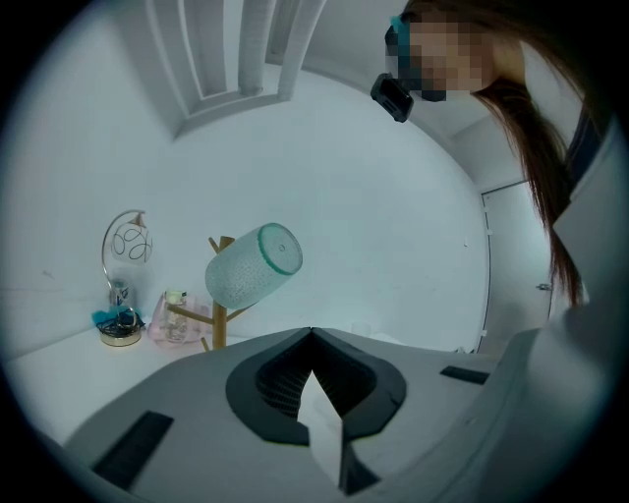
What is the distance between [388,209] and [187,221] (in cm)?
96.8

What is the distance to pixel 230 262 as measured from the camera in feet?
0.415

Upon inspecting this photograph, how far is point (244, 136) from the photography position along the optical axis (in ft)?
1.839

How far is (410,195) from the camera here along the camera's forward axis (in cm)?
83.8

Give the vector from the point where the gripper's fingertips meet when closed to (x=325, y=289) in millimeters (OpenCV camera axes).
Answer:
(38, 108, 511)

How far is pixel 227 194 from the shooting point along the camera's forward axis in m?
0.529

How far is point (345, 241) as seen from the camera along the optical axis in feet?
2.180

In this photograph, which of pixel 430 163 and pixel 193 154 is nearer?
pixel 193 154

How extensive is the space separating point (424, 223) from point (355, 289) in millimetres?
686

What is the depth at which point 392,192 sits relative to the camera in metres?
0.789

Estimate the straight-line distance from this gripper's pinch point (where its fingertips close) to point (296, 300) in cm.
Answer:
49.9

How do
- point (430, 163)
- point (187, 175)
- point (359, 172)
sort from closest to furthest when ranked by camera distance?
point (187, 175) → point (359, 172) → point (430, 163)

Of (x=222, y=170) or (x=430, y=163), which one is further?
(x=430, y=163)

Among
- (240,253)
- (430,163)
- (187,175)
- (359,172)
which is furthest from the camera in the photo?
(430,163)

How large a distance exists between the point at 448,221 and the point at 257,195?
1.418m

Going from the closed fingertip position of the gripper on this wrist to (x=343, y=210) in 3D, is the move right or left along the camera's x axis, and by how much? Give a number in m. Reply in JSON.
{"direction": "right", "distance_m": 0.125}

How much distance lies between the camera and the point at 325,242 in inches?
25.05

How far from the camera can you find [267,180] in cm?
58.1

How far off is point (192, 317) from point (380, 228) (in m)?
0.799

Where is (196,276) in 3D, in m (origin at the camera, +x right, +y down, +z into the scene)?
(-0.451, 0.095, 0.472)

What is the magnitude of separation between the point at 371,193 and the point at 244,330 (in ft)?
2.902

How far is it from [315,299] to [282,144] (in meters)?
0.729

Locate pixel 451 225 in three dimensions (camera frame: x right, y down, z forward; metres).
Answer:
(1.166, -0.225, 0.995)

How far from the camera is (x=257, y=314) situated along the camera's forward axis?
530 millimetres

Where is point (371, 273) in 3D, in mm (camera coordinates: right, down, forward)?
(279, 108, 697)

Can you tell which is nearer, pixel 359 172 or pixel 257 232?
pixel 257 232

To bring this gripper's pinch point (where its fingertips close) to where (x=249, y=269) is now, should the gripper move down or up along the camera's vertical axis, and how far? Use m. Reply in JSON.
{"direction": "up", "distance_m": 0.038}
